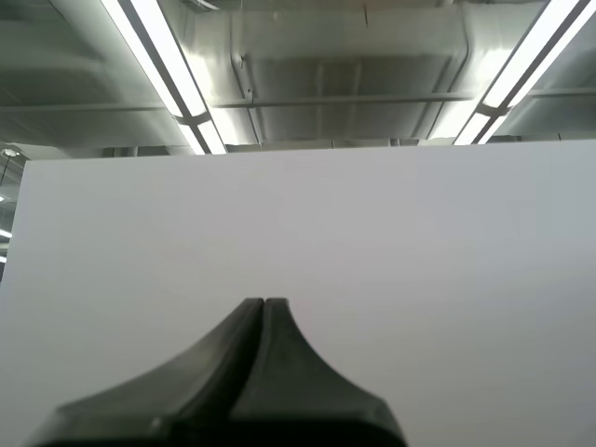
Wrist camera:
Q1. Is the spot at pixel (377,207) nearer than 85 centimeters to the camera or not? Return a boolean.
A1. True

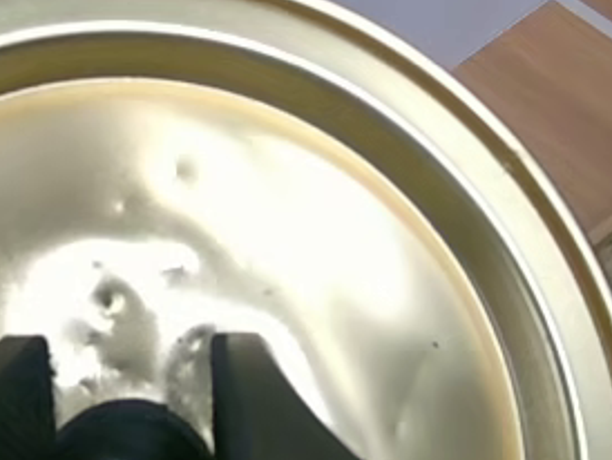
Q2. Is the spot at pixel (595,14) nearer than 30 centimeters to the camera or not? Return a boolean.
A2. False

